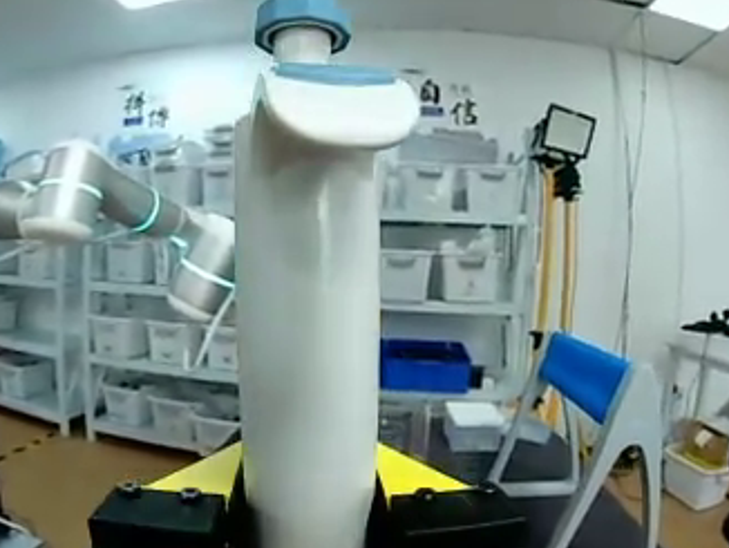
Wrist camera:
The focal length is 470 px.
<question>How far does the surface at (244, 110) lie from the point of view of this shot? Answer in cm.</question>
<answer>About 280.5cm from the camera.</answer>
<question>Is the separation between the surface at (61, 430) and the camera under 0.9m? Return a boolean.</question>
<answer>False</answer>
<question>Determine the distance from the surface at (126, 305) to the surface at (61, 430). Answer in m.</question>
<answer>~0.934m</answer>
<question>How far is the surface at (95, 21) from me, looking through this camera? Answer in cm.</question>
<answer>About 236.7cm from the camera.</answer>
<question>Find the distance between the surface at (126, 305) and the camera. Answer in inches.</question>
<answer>I'd estimate 109.3in.</answer>
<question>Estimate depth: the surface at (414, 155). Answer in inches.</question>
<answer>It's about 106.8in away.</answer>
